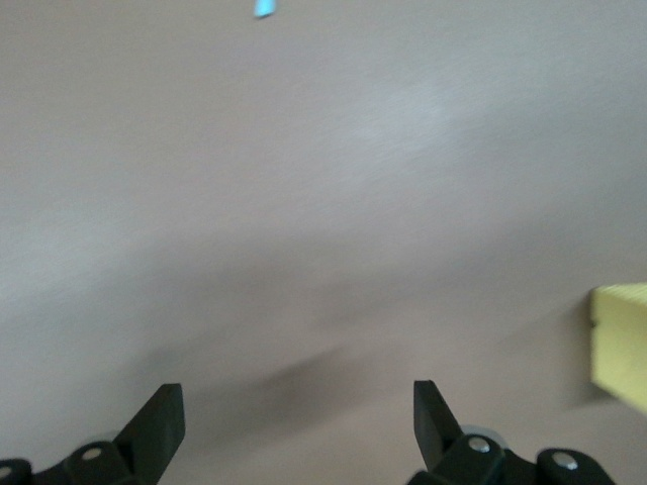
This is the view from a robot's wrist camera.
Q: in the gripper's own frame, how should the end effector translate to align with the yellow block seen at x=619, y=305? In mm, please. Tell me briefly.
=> Shift it 184 mm to the right and 16 mm up.
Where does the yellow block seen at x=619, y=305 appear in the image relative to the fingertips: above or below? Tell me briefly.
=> In the image, the yellow block seen at x=619, y=305 is above the fingertips.
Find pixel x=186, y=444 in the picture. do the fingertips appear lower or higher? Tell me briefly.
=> In the picture, the fingertips appear higher than pixel x=186, y=444.
